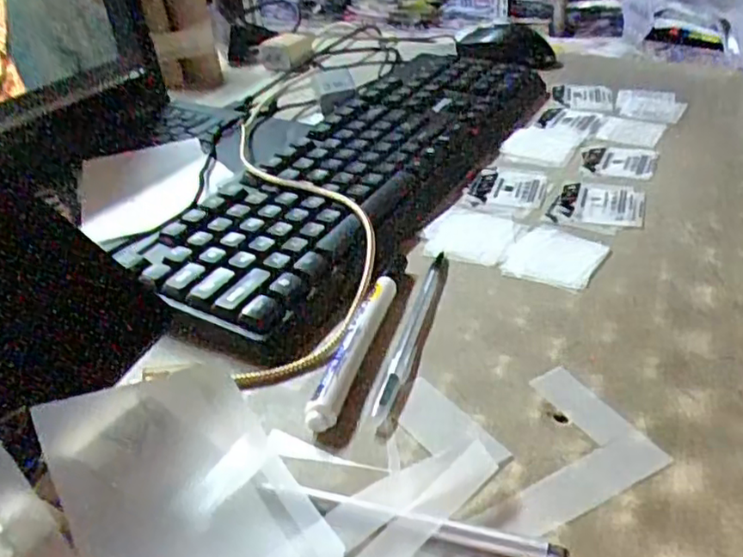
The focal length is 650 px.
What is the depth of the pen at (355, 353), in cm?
34.2
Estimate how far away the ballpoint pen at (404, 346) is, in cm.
35.8
